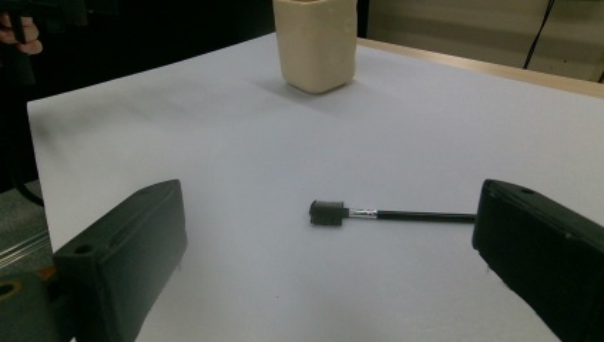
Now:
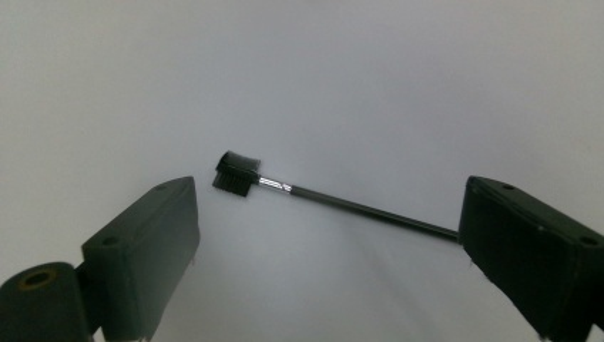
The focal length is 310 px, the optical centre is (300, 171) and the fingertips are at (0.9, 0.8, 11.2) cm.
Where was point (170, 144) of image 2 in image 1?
[265, 205]
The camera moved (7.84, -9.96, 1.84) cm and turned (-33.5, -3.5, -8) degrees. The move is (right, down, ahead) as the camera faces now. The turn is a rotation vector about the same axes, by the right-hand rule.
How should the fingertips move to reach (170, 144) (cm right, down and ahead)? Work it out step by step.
In image 1: (265, 205)
Lens distortion: small
Corrected for the turn = (265, 205) rotated by (33.5, 3.5, 8) degrees = (291, 8)
Shift in y = 8 − 144 = -136 px
Pixels from centre = 8 − 171 = -163 px
Depth = (focal length × move down − pixels from centre × move ahead) ÷ shift = (310 × (-9.96) − (-163) × 1.84) ÷ (-136) = (-3087.6 − (-299.92)) ÷ (-136) = -2787.68 ÷ (-136) = 20.5 cm
Right of the camera = (x − centre x) × depth ÷ focal length = (170 − 300) × 20.5 ÷ 310 = -8.6 cm
Down from the camera = (y − centre y) × depth ÷ focal length = (144 − 171) × 20.5 ÷ 310 = -1.8 cm
Offset = (right, down, depth) − fingertips = (-8.6, -1.8, 20.5) − (0.9, 0.8, 11.2) = (-9.5, -2.6, 9.3) cm
Is that point where the fingertips would close? no
